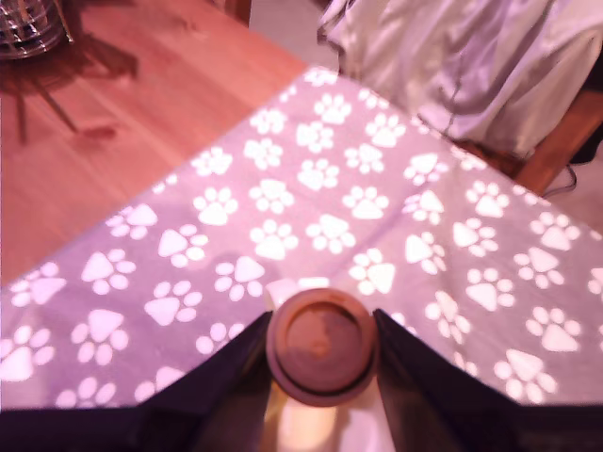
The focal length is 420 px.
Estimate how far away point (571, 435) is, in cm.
5.4
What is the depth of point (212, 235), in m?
0.296
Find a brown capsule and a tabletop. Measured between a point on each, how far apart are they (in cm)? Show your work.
Brown capsule: pixel (322, 346), depth ≈ 11.2 cm
Tabletop: pixel (311, 198), depth ≈ 32.2 cm
Difference across the image ≈ 5.5 cm
Depth difference = 32.2 - 11.2 = 21.0 cm
Total distance = √(difference across the image² + depth difference²) = √(5.5² + 21.0²) = 21.7 cm
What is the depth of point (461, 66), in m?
0.481
